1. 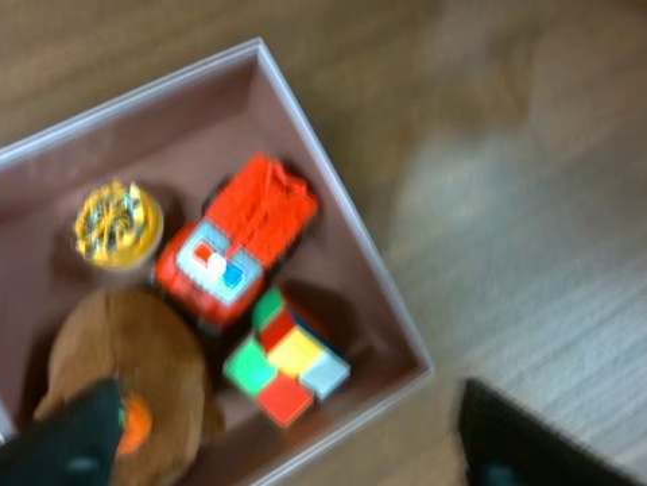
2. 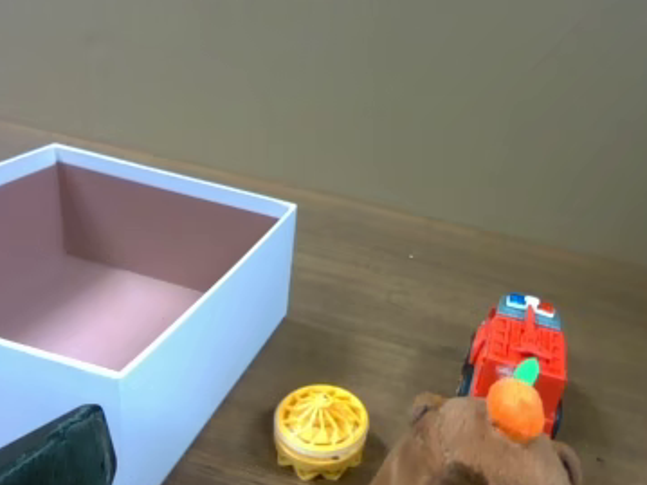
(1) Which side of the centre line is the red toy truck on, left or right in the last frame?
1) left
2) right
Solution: 2)
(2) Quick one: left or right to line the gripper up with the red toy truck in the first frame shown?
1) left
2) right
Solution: 1)
